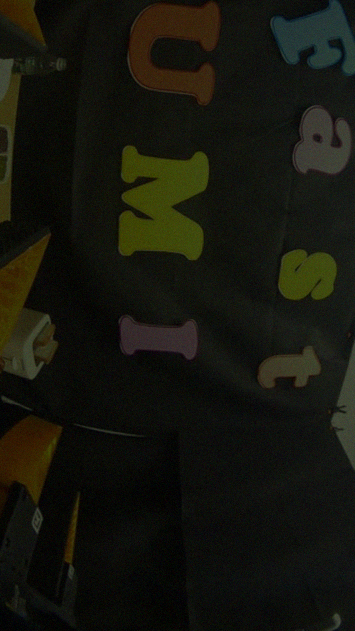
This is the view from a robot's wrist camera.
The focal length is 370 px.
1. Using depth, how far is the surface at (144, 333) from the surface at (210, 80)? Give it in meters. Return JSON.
{"answer_m": 0.792}
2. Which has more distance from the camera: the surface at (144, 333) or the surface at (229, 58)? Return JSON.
{"answer": "surface at (144, 333)"}
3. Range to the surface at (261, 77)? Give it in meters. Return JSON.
{"answer_m": 0.851}
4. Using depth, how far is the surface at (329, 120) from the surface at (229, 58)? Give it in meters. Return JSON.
{"answer_m": 0.418}
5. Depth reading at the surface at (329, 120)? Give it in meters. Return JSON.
{"answer_m": 0.905}
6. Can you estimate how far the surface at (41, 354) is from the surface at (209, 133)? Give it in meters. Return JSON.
{"answer_m": 0.792}
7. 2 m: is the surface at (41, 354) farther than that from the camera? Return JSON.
{"answer": false}
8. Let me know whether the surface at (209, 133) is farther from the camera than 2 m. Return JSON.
{"answer": false}
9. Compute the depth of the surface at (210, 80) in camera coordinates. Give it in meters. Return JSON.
{"answer_m": 0.850}
